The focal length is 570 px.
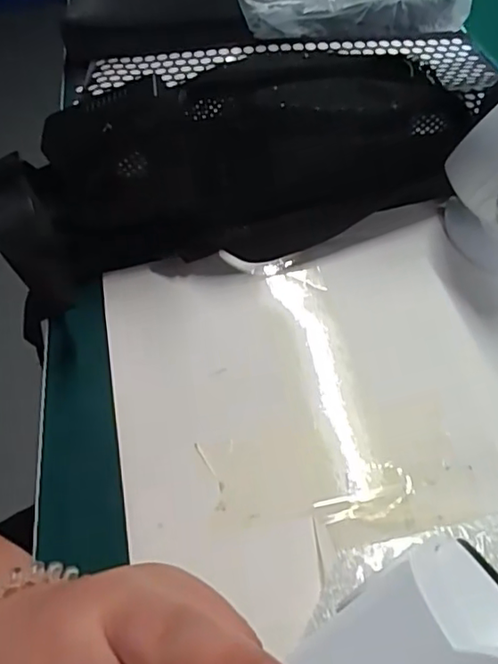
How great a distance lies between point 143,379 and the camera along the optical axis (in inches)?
12.36

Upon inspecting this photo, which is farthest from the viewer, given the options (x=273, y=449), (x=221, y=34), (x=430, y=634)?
(x=221, y=34)

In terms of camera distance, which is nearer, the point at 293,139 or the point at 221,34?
the point at 293,139

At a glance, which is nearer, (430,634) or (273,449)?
(430,634)

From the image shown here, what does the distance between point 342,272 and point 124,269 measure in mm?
138

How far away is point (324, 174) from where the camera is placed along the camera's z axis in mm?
341

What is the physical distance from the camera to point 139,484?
283 mm

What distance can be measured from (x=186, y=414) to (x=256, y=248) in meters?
0.111

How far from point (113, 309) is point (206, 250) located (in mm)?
67

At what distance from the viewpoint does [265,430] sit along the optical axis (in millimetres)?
298

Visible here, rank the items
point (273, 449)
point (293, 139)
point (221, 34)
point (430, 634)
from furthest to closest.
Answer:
point (221, 34) → point (293, 139) → point (273, 449) → point (430, 634)

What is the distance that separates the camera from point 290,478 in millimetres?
282

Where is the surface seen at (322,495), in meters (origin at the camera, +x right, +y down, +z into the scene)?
(0.035, 0.075, 0.273)

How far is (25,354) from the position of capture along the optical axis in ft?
2.677

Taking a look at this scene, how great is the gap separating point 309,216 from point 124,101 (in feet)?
0.418

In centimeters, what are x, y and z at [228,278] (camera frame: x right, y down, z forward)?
(-1.3, -3.4, 35.8)

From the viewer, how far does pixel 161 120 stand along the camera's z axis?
1.032 feet

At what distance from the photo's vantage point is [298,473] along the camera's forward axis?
0.282 meters

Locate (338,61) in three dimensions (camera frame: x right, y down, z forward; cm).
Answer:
(5.4, -16.5, 32.8)

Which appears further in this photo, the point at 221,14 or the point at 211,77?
the point at 221,14

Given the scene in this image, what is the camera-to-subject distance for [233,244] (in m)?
0.354

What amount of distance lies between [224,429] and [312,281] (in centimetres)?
10.7

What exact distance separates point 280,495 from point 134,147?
0.203m
